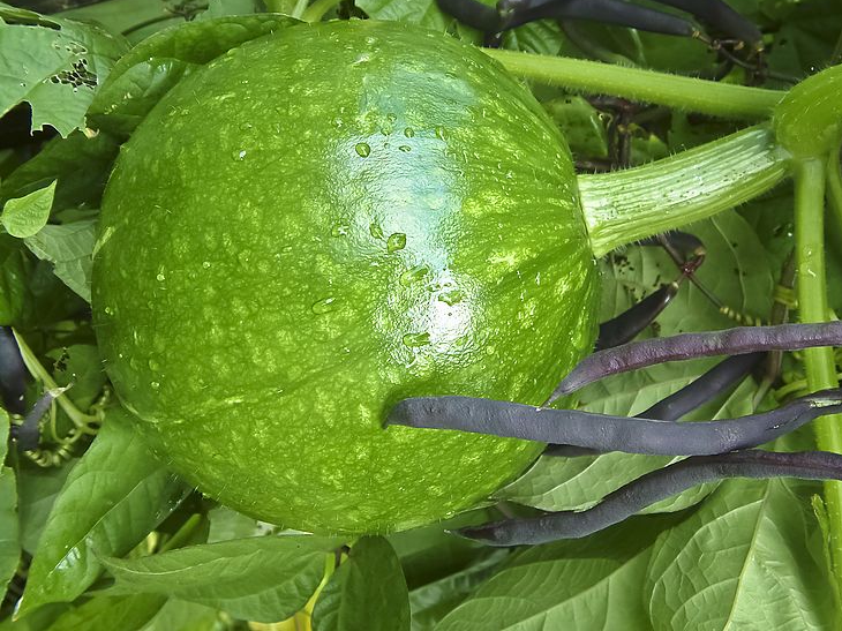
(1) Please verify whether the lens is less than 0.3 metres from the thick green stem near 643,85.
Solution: No
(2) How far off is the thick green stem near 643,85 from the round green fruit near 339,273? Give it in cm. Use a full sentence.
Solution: The 3D distance between the round green fruit near 339,273 and the thick green stem near 643,85 comes to 14.7 centimetres.
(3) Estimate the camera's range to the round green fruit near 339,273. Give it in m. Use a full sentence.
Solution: The distance from the camera to the round green fruit near 339,273 is 0.391 metres.
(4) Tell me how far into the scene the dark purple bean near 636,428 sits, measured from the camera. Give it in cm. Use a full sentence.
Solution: The depth of the dark purple bean near 636,428 is 39.4 centimetres.
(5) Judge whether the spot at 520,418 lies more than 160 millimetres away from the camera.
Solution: Yes
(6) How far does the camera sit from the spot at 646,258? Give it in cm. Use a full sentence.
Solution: The distance from the camera to the spot at 646,258 is 52.4 centimetres.
